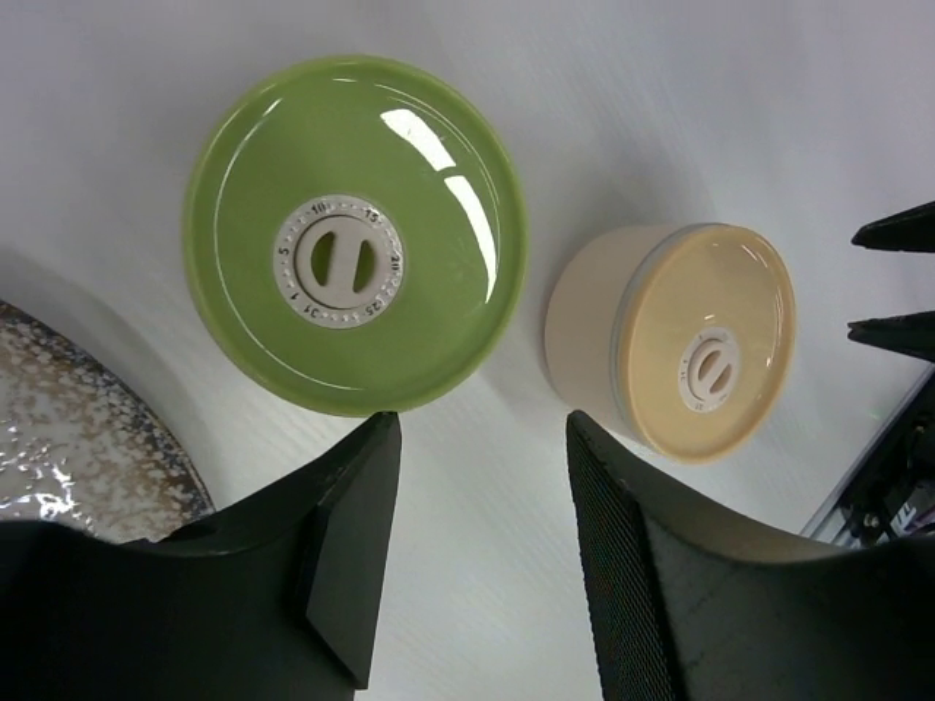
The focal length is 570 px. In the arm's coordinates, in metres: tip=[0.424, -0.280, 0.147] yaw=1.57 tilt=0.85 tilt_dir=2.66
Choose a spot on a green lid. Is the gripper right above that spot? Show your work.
Green lid: at (355, 227)
Where the gripper would land: (407, 387)
Error right in the picture ≈ -0.017 m
Error up in the picture ≈ 0.054 m
Picture right, in the arm's axes = (cos(yaw), sin(yaw)) = (cos(1.57), sin(1.57)) = (0.001, 1.000)
Picture up, in the arm's axes = (-sin(yaw), cos(yaw)) = (-1.000, 0.001)
Move = error right × picture right + error up × picture up = -0.017 × (0.001, 1.000) + 0.054 × (-1.000, 0.001) = (-0.054, -0.017) m
Goal = tip + move = (0.424, -0.280) + (-0.054, -0.017) = (0.370, -0.297) m
Length of the move = √((-0.054)² + (-0.017)²) = 0.057 m
Lined up (within 0.02 m)? 0.057 ≥ 0.02, so no
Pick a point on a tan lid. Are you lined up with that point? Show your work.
Tan lid: at (706, 336)
Where the gripper would land: (407, 387)
Error right in the picture ≈ 0.153 m
Error up in the picture ≈ 0.007 m
Picture right, in the arm's axes = (cos(yaw), sin(yaw)) = (cos(1.57), sin(1.57)) = (0.001, 1.000)
Picture up, in the arm's axes = (-sin(yaw), cos(yaw)) = (-1.000, 0.001)
Move = error right × picture right + error up × picture up = 0.153 × (0.001, 1.000) + 0.007 × (-1.000, 0.001) = (-0.007, 0.153) m
Goal = tip + move = (0.424, -0.280) + (-0.007, 0.153) = (0.417, -0.127) m
Length of the move = √((-0.007)² + 0.153²) = 0.153 m
Lined up (within 0.02 m)? 0.153 ≥ 0.02, so no
